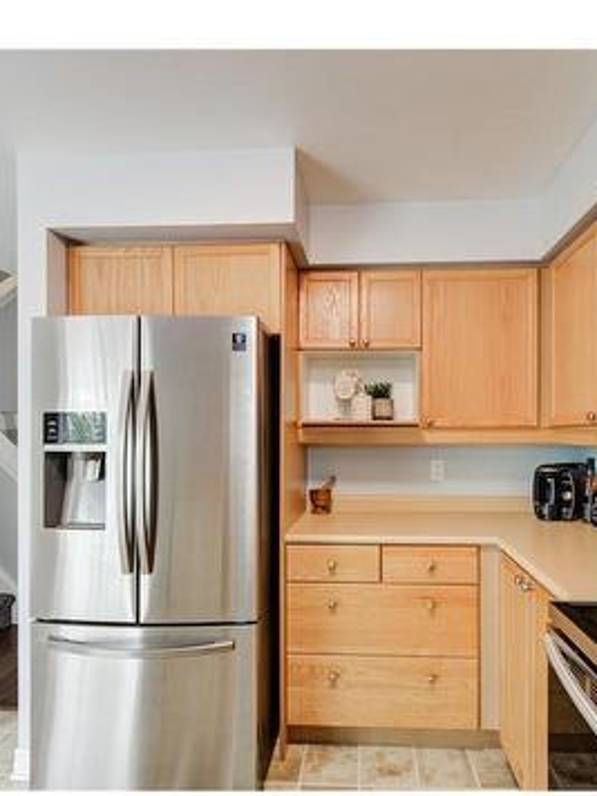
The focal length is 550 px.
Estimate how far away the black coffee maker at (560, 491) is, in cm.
264.5
